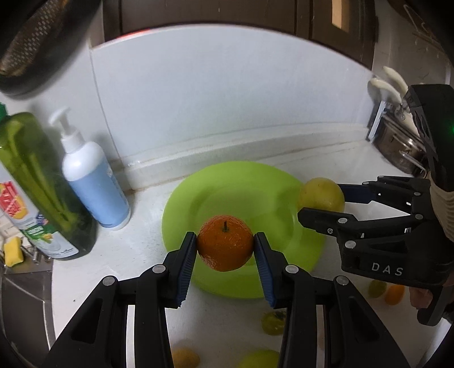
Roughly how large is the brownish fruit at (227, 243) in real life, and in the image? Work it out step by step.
Actual size: about 3.7 cm
Edges: (197, 243), (253, 243)
Apparent size = 253 - 197 = 56 px
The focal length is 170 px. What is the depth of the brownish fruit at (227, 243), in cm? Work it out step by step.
Distance = focal length * actual size / apparent size = 170 * 3.7 / 56 = 11.2 cm
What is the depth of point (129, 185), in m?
0.273
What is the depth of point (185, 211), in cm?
23.4
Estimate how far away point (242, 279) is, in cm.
17.2
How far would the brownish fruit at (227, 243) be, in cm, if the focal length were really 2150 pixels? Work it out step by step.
Distance = focal length * actual size / apparent size = 2150 * 3.7 / 56 = 142.1 cm
